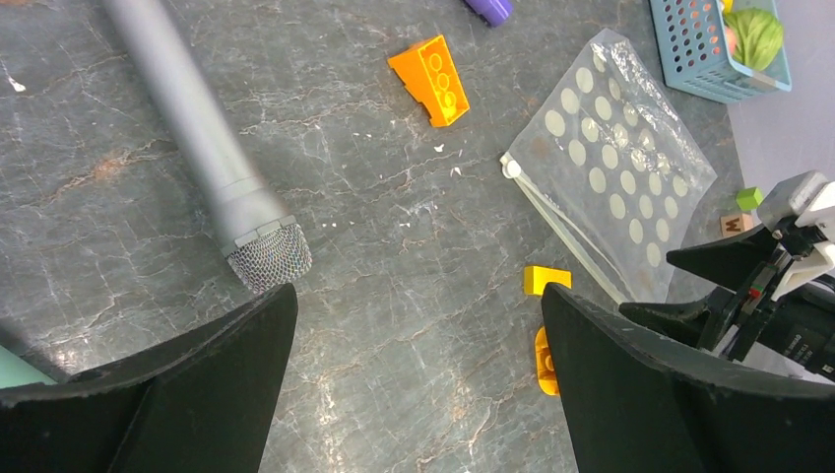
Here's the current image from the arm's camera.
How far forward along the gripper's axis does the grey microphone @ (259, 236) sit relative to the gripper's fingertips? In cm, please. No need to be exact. 7 centimetres
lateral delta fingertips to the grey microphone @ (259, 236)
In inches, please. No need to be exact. Left 3 inches
